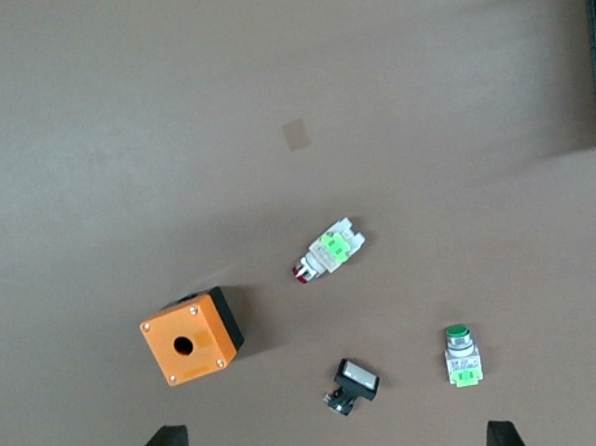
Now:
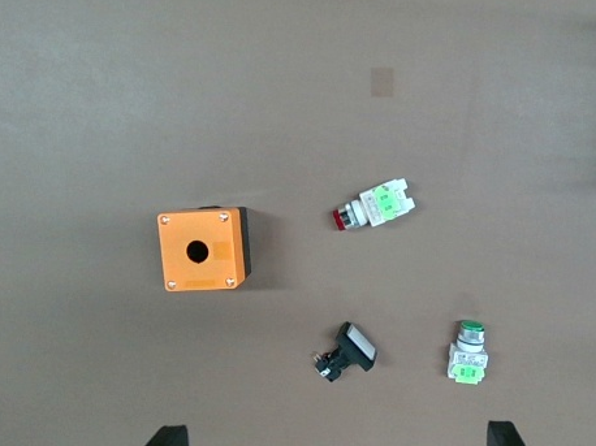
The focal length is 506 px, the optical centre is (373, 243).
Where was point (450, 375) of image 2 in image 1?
[451, 381]
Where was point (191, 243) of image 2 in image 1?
[176, 340]
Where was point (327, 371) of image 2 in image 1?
[339, 407]
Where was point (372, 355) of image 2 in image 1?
[373, 384]
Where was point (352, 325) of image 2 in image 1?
[347, 361]
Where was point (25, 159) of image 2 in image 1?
[25, 303]
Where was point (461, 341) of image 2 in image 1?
[451, 349]
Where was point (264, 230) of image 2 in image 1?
[242, 301]
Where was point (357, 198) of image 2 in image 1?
[308, 250]
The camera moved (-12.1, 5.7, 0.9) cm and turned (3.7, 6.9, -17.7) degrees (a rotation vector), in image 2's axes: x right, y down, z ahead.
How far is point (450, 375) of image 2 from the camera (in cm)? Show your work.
Match in image 1: (451, 381)
Lens distortion: small
With the camera's turn undone = (451, 381) rotated by (-3.7, -6.9, 17.7) degrees = (340, 424)
Parallax in x = 340 − 450 = -110 px
Pixels from centre = 340 − 373 = -33 px
Depth = (focal length × move right − pixels from centre × move ahead) / parallax = (506 × (-12.1) − (-33) × 0.9) / (-110) = (-6122.6 − (-29.7)) / (-110) = -6092.9 / (-110) = 55.4 cm
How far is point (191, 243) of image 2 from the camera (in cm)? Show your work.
Match in image 1: (176, 340)
Lens distortion: small
With the camera's turn undone = (176, 340) rotated by (-3.7, -6.9, 17.7) degrees = (73, 301)
Parallax in x = 73 − 191 = -118 px
Pixels from centre = 73 − 373 = -300 px
Depth = (focal length × move right − pixels from centre × move ahead) / parallax = (506 × (-12.1) − (-300) × 0.9) / (-118) = (-6122.6 − (-270)) / (-118) = -5852.6 / (-118) = 49.6 cm
